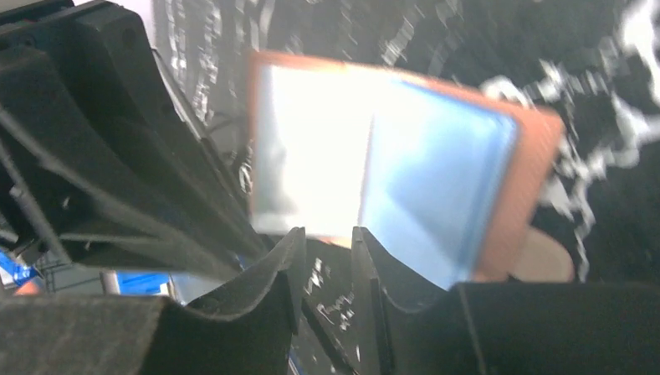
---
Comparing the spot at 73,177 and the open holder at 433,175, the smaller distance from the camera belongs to the spot at 73,177.
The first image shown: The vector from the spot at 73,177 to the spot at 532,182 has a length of 16.1 centimeters.
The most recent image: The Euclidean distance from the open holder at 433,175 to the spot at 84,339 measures 13.9 centimeters.
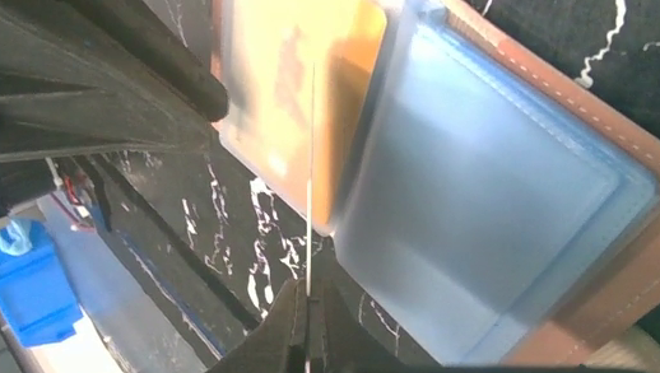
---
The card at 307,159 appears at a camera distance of 18.1 centimeters.
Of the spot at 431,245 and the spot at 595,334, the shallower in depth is the spot at 595,334.
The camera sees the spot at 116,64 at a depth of 15.7 centimeters.
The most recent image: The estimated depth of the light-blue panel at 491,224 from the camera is 13.2 centimeters.
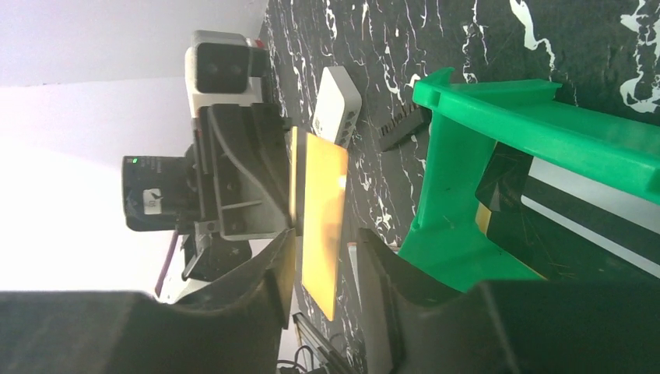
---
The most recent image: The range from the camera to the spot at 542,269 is 19.5 centimeters.
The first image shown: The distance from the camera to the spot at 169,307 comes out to 3.6 centimeters.
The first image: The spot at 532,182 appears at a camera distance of 12.4 centimeters.
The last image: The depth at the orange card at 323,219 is 15.8 centimeters.
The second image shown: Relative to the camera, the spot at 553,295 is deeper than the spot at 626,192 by 2.3 centimeters.
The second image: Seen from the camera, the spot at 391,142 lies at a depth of 14.7 centimeters.
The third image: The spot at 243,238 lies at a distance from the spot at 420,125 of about 16.8 centimeters.
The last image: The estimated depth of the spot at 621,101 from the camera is 15.3 centimeters.
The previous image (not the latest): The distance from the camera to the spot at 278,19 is 16.1 centimeters.
